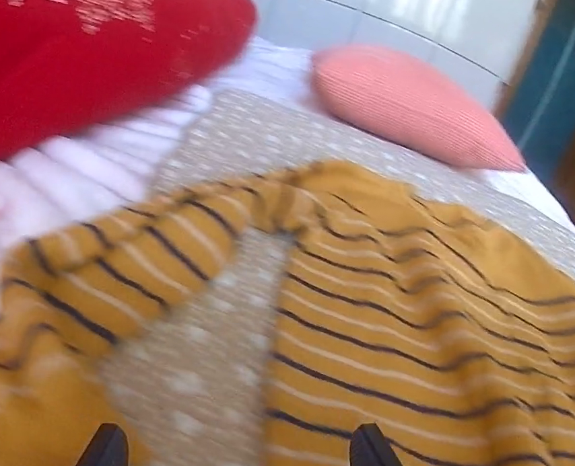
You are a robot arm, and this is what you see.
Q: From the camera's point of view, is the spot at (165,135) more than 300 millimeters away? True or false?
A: true
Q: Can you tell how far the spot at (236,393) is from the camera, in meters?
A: approximately 0.206 meters
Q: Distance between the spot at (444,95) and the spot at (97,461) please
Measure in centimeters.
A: approximately 69.2 centimeters
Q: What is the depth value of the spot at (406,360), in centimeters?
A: approximately 26.5 centimeters
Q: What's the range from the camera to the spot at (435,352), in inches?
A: approximately 11.1 inches
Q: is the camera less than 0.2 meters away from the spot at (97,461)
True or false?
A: true
